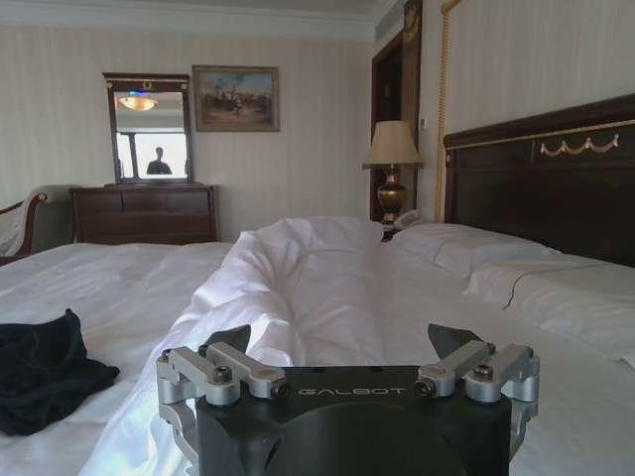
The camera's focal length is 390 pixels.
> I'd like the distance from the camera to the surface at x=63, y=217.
330.3 cm
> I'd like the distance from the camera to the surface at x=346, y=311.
76.1 cm
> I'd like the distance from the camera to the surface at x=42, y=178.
356.2 cm
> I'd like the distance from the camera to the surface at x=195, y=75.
363.4 cm
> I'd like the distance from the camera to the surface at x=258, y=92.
375.3 cm
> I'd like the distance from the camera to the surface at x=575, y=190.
143.7 cm
